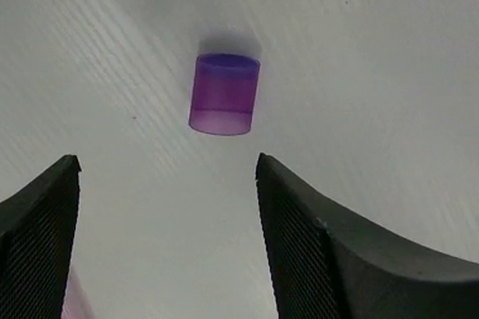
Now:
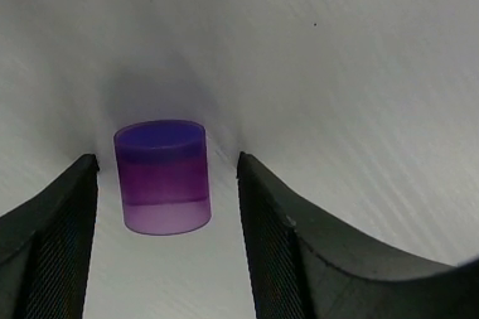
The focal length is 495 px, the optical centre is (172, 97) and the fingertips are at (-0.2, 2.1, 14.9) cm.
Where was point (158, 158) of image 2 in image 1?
[228, 74]
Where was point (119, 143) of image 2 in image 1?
[199, 62]
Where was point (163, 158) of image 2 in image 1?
[229, 76]
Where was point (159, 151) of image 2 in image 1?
[230, 70]
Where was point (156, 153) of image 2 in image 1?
[228, 71]
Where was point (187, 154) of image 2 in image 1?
[246, 77]
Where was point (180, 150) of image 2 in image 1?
[242, 73]
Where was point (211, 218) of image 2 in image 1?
[250, 130]
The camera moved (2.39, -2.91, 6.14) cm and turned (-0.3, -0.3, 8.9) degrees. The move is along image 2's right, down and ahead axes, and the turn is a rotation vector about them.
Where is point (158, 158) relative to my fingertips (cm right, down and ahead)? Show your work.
Same point in image 1: (228, 74)
Lens distortion: small
Without the rotation = (228, 74) rotated by (0.3, 0.3, -8.9) degrees = (226, 63)
Shift in y = 63 - 158 = -95 px
Pixels from centre = 63 - 97 = -34 px
Depth = (focal length · move down - pixels from centre · move ahead) / shift = (495 · (-2.91) - (-34) · 6.14) / (-95) = (-1440.45 - (-208.76)) / (-95) = -1231.69 / (-95) = 13.0 cm
Right of the camera = (x - centre x) · depth / focal length = (158 - 172) · 13.0 / 495 = -0.4 cm
Down from the camera = (y - centre y) · depth / focal length = (158 - 97) · 13.0 / 495 = 1.6 cm
Offset = (right, down, depth) - fingertips = (-0.4, 1.6, 13.0) - (-0.2, 2.1, 14.9) = (-0.2, -0.5, -1.9) cm
Between the fingers? no
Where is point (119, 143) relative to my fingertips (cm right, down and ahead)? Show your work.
Same point in image 1: (199, 62)
Lens distortion: small
Without the rotation = (199, 62) rotated by (0.3, 0.3, -8.9) degrees = (196, 55)
Shift in y = 55 - 143 = -88 px
Pixels from centre = 55 - 97 = -42 px
Depth = (focal length · move down - pixels from centre · move ahead) / shift = (495 · (-2.91) - (-42) · 6.14) / (-88) = (-1440.45 - (-257.88)) / (-88) = -1182.57 / (-88) = 13.4 cm
Right of the camera = (x - centre x) · depth / focal length = (119 - 172) · 13.4 / 495 = -1.4 cm
Down from the camera = (y - centre y) · depth / focal length = (143 - 97) · 13.4 / 495 = 1.2 cm
Offset = (right, down, depth) - fingertips = (-1.4, 1.2, 13.4) - (-0.2, 2.1, 14.9) = (-1.2, -0.9, -1.5) cm
Between the fingers? maybe
